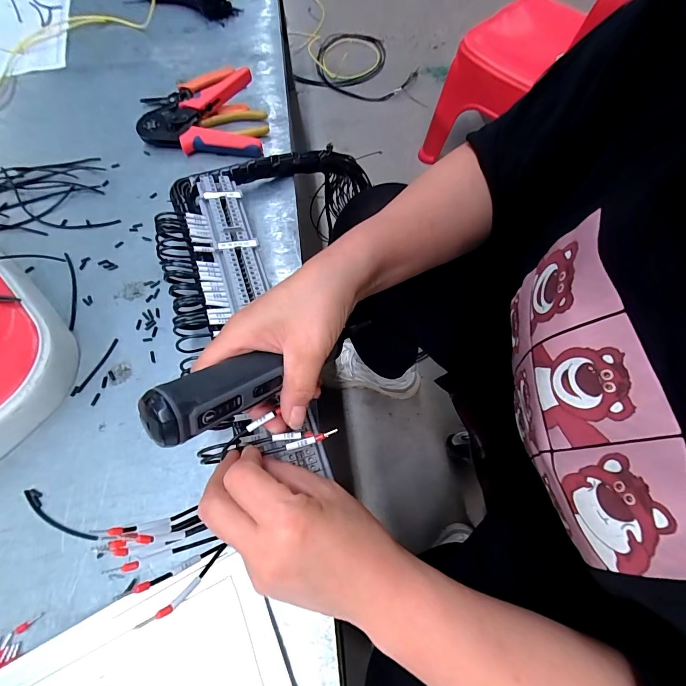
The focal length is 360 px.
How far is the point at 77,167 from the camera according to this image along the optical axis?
47.4 centimetres

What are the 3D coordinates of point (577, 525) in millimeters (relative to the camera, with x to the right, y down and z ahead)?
(138, 108, 210)

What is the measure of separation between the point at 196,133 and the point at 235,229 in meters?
0.206

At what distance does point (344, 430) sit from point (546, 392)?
0.561m

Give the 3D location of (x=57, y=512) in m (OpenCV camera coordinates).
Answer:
(-0.246, 0.146, 0.308)

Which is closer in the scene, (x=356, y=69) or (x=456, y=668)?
(x=456, y=668)

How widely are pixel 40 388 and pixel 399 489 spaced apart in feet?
1.983

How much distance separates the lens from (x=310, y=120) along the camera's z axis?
1.180 metres

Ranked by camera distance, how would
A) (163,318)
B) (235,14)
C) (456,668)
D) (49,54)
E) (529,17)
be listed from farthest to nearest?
(529,17)
(235,14)
(49,54)
(163,318)
(456,668)

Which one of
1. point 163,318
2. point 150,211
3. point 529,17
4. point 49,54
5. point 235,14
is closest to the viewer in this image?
point 163,318

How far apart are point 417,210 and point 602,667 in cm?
33.2

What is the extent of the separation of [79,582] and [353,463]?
19.69 inches

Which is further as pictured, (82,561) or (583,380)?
(82,561)

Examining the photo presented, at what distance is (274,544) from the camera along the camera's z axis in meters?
0.195

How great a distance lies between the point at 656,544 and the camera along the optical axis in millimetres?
168

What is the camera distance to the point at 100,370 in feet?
1.181

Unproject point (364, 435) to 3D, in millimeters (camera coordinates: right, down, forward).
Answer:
(46, 195, 752)

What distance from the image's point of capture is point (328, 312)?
241 mm

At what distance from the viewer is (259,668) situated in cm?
25.5

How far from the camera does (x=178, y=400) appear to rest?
0.647 ft

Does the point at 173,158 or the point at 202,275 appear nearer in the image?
the point at 202,275

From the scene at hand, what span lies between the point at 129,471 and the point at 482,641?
302 mm

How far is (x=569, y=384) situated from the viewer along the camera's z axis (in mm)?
217
